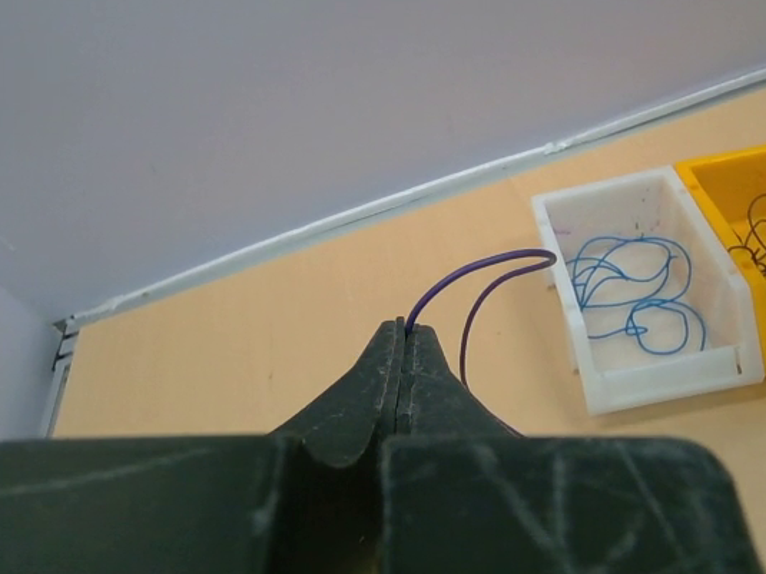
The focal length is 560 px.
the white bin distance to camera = 0.477 m
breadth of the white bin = 0.120 m
